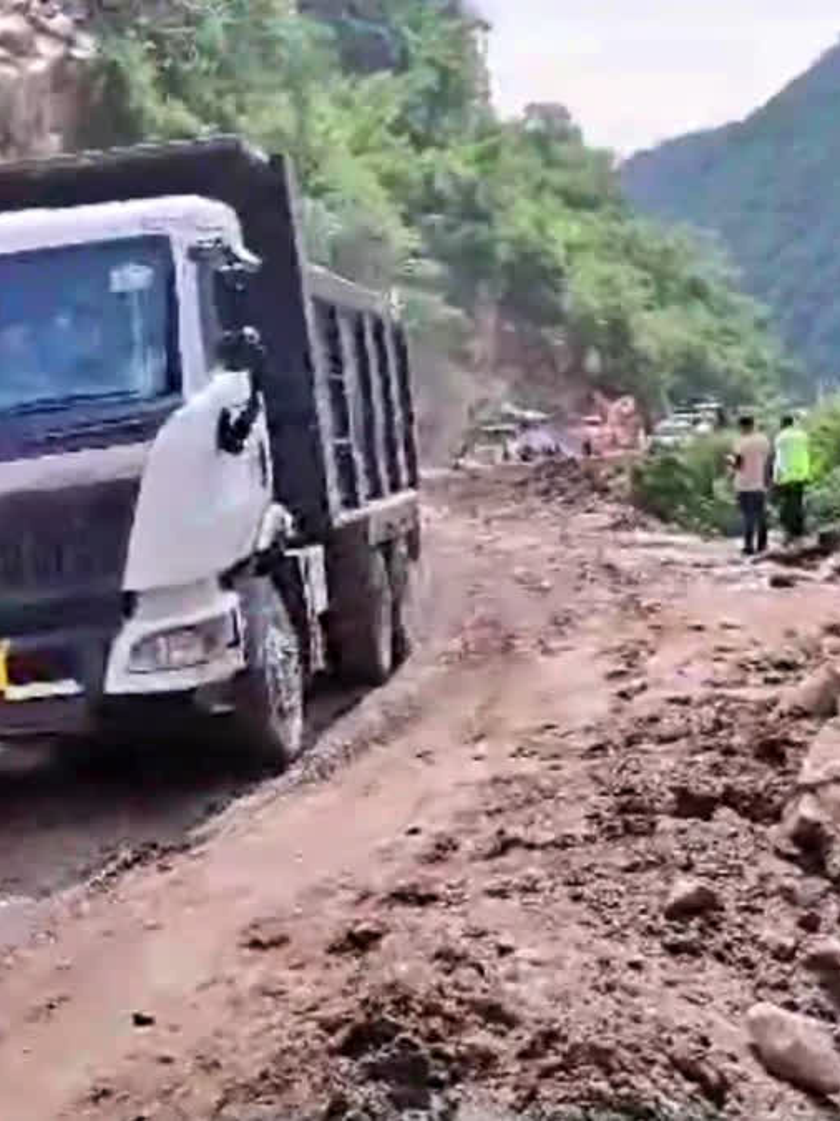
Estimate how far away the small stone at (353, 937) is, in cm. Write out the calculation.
Opposite edges: (328, 951), (386, 929)
Real span: about 19.1 cm
Span in the image = sqrt((386 - 328)^2 + (951 - 929)^2) = 62 px
Focal length: about 2480 px
Distance = focal length * real span / span in the image = 2480 * 19.1 / 62 = 764.0 cm
